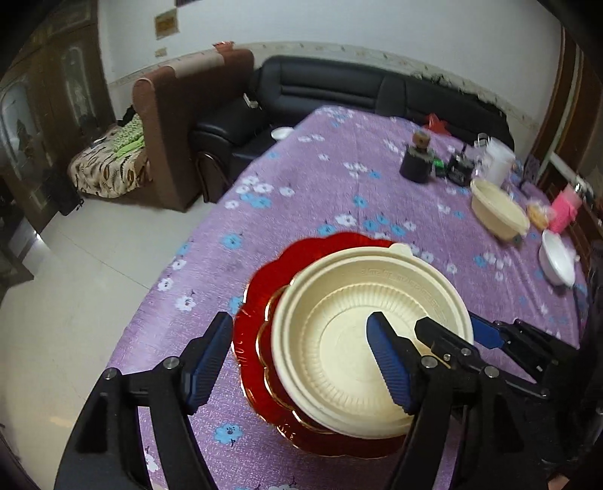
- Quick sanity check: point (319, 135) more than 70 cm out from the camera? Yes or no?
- no
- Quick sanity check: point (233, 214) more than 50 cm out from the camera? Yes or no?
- no
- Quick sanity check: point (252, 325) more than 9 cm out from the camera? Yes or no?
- yes
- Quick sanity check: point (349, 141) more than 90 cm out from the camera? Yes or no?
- no
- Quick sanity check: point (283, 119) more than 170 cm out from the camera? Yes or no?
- no
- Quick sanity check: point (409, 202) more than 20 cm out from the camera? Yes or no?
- yes
